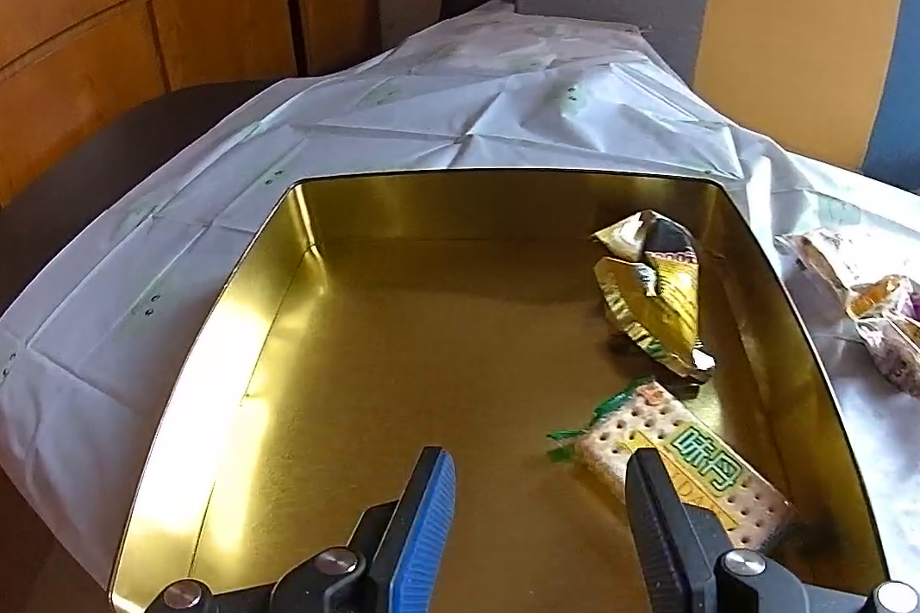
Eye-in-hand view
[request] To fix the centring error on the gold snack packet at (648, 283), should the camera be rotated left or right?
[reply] right
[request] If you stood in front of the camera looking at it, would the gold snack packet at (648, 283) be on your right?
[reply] no
